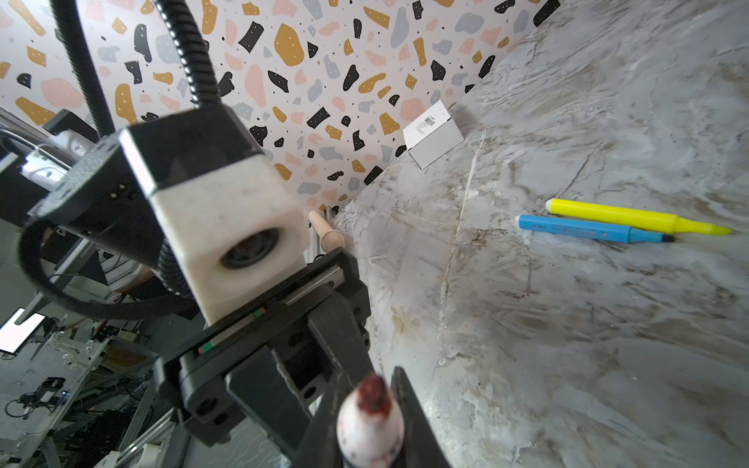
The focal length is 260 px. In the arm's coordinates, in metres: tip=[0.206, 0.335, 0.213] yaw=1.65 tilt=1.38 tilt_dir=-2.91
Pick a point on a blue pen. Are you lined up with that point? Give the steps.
Blue pen: at (602, 231)
Where the gripper would land if lowered straight down: (370, 382)
Offset right in the image ≈ 0.134 m
Offset up in the image ≈ 0.146 m
Image right, in the arm's axes = (cos(yaw), sin(yaw)) = (cos(1.65), sin(1.65)) = (-0.079, 0.997)
Image up, in the arm's axes = (-sin(yaw), cos(yaw)) = (-0.997, -0.079)
Move = offset right * image right + offset up * image up = 0.134 * (-0.079, 0.997) + 0.146 * (-0.997, -0.079) = (-0.156, 0.122) m
Target = tip + move = (0.206, 0.335) + (-0.156, 0.122) = (0.050, 0.457) m
Length of the move = sqrt((-0.156)^2 + 0.122^2) = 0.198 m
Lined up (within 0.02 m)? 0.198 >= 0.02, so no
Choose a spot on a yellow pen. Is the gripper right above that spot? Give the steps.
Yellow pen: at (638, 218)
Where the gripper would land if lowered straight down: (370, 382)
Offset right in the image ≈ 0.160 m
Offset up in the image ≈ 0.143 m
Image right, in the arm's axes = (cos(yaw), sin(yaw)) = (cos(1.65), sin(1.65)) = (-0.079, 0.997)
Image up, in the arm's axes = (-sin(yaw), cos(yaw)) = (-0.997, -0.079)
Move = offset right * image right + offset up * image up = 0.160 * (-0.079, 0.997) + 0.143 * (-0.997, -0.079) = (-0.155, 0.148) m
Target = tip + move = (0.206, 0.335) + (-0.155, 0.148) = (0.051, 0.483) m
Length of the move = sqrt((-0.155)^2 + 0.148^2) = 0.214 m
Lined up (within 0.02 m)? 0.214 >= 0.02, so no
